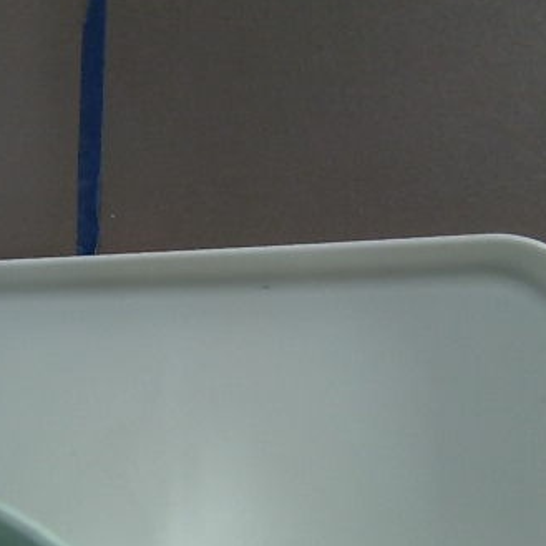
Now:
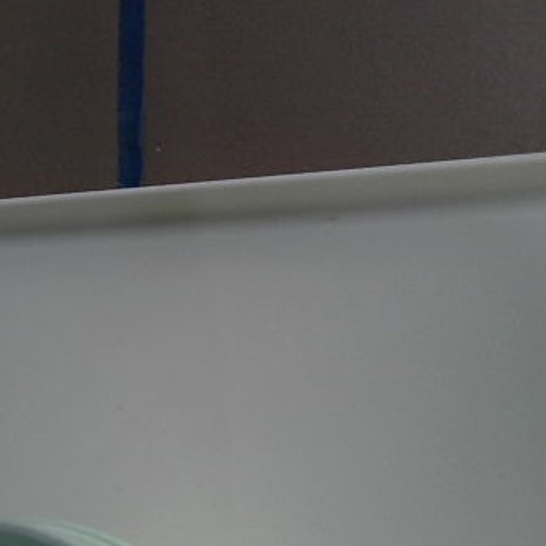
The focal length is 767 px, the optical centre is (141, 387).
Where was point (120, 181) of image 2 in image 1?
[78, 244]
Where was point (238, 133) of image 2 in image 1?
[183, 204]
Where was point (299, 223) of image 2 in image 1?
[235, 290]
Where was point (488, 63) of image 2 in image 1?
[410, 146]
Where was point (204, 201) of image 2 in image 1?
[151, 268]
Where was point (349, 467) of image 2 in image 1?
[272, 517]
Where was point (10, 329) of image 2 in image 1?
out of view
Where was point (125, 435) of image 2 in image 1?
[76, 479]
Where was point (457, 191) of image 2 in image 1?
[376, 266]
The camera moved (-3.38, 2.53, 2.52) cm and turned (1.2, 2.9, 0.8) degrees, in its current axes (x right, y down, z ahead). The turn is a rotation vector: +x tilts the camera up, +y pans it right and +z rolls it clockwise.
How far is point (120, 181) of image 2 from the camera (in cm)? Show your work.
Same point in image 1: (78, 244)
Lens distortion: small
Without the rotation = (78, 244) rotated by (-1.2, -2.9, -0.8) degrees = (37, 261)
Shift in x = 37 − 120 = -83 px
Pixels from centre = 37 − 141 = -104 px
Depth = (focal length × move right − pixels from centre × move ahead) / shift = (767 × (-3.38) − (-104) × 2.52) / (-83) = (-2592.46 − (-262.08)) / (-83) = -2330.38 / (-83) = 28.1 cm
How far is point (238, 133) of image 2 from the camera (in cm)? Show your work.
Same point in image 1: (183, 204)
Lens distortion: small
Without the rotation = (183, 204) rotated by (-1.2, -2.9, -0.8) degrees = (142, 221)
Shift in x = 142 − 238 = -96 px
Pixels from centre = 142 − 141 = 1 px
Depth = (focal length × move right − pixels from centre × move ahead) / shift = (767 × (-3.38) − 1 × 2.52) / (-96) = (-2592.46 − 2.52) / (-96) = -2594.98 / (-96) = 27.0 cm
